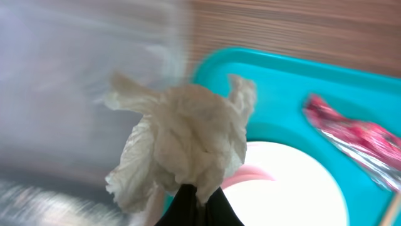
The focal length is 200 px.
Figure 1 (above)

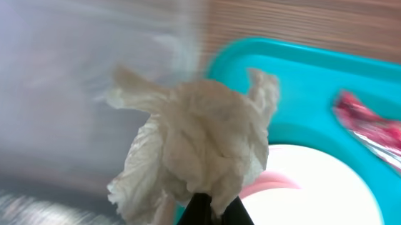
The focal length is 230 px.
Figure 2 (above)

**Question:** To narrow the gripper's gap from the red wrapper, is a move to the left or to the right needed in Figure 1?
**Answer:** Right.

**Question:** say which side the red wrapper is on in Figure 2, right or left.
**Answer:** Right.

